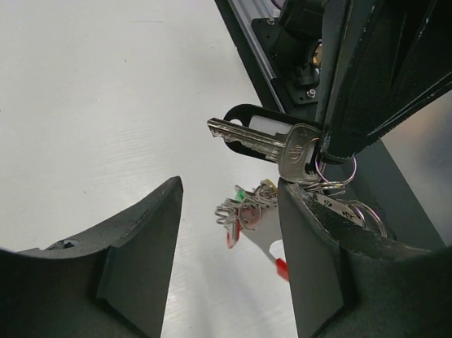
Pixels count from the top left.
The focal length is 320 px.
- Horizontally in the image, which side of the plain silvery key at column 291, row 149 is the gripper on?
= left
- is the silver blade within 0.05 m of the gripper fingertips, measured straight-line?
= yes
